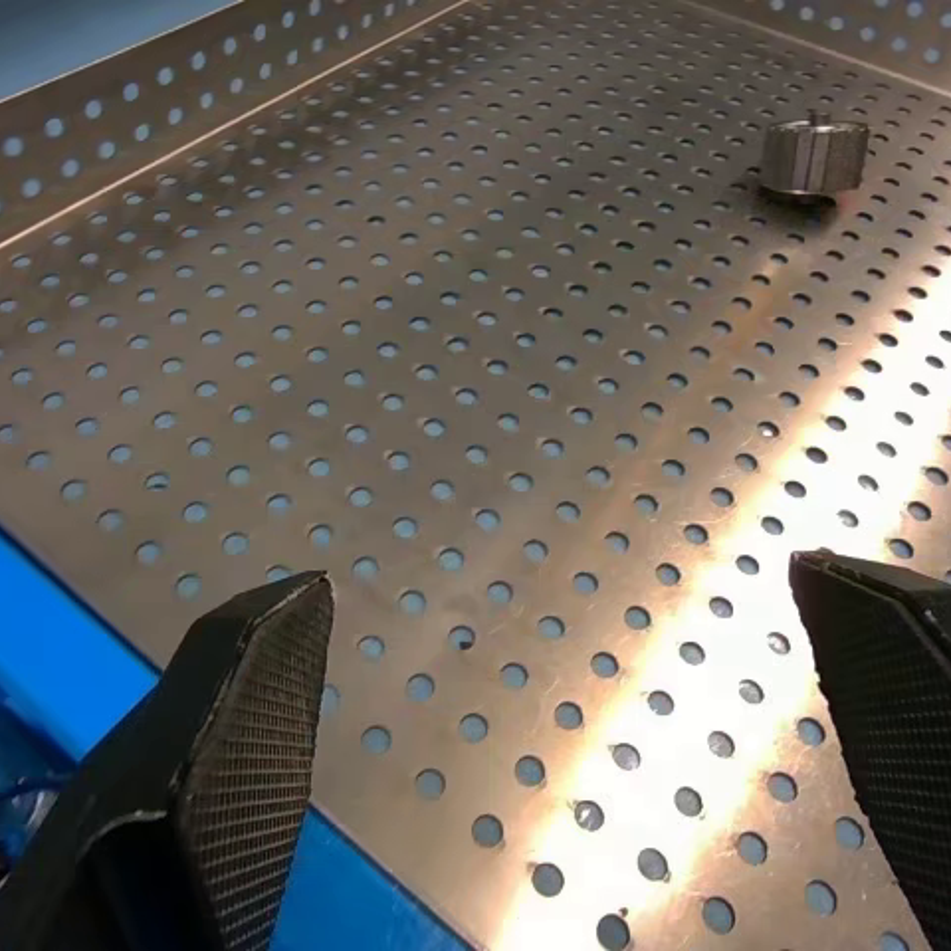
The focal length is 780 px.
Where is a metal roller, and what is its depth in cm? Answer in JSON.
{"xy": [815, 157], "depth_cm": 28.0}
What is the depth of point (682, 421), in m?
0.23
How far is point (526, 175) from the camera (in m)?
0.30
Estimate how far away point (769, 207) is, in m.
0.30
